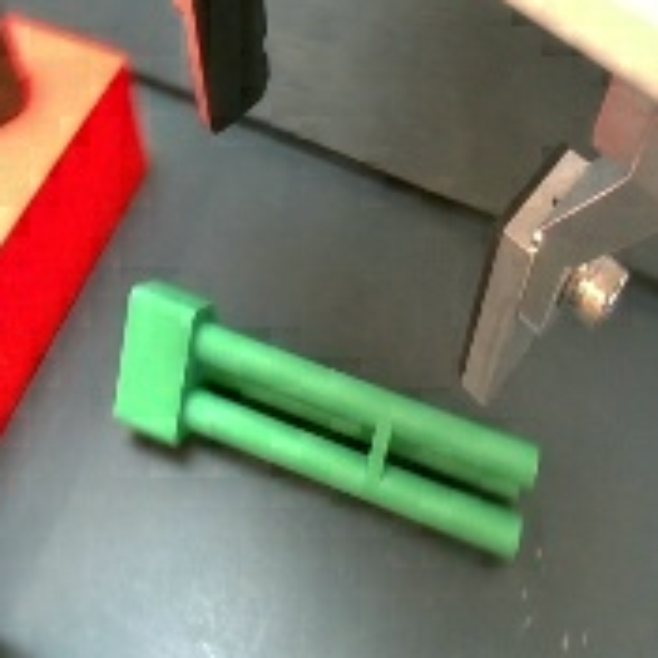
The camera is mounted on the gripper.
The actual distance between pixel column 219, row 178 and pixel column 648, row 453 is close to 8.4 inches.
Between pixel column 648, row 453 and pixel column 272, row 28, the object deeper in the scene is pixel column 272, row 28.
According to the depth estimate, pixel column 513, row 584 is 8.3 inches from the camera.
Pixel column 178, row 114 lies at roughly 12.4 inches from the camera.
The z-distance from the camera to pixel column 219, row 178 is 11.6 inches.
